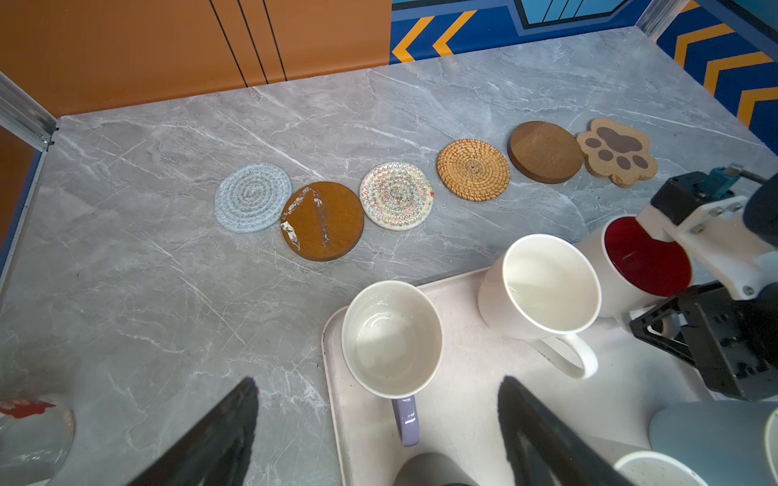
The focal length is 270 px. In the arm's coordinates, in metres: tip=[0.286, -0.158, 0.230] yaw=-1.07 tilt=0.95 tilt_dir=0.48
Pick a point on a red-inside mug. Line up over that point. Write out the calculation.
Red-inside mug: pixel (644, 260)
Spot straight below the gripper: (371, 394)
Gap right in the image ≈ 0.294 m
Gap up in the image ≈ 0.117 m
Image right, in the arm's axes = (cos(yaw), sin(yaw)) = (cos(-1.07), sin(-1.07)) = (0.480, -0.877)
Image up, in the arm's axes = (-sin(yaw), cos(yaw)) = (0.877, 0.480)
Move = gap right × image right + gap up × image up = 0.294 × (0.480, -0.877) + 0.117 × (0.877, 0.480) = (0.244, -0.202) m
New position = tip + move = (0.286, -0.158) + (0.244, -0.202) = (0.530, -0.360) m
Length of the move = √(0.244² + (-0.202)²) = 0.317 m
Lined up before moving (within 0.02 m)? 0.317 ≥ 0.02, so no
